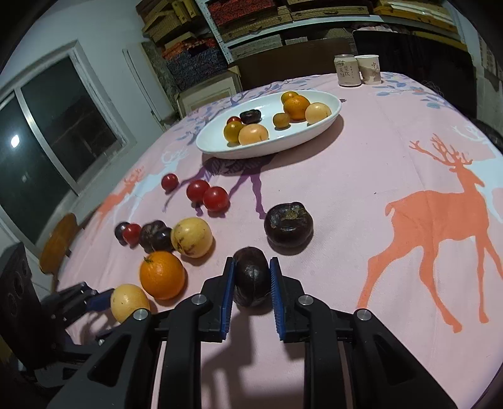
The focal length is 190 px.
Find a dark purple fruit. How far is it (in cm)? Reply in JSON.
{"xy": [251, 273], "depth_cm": 11.7}
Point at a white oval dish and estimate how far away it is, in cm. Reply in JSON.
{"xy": [327, 120], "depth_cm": 21.1}
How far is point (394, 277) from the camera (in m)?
0.10
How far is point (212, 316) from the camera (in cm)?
7.2
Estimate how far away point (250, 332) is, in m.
0.12
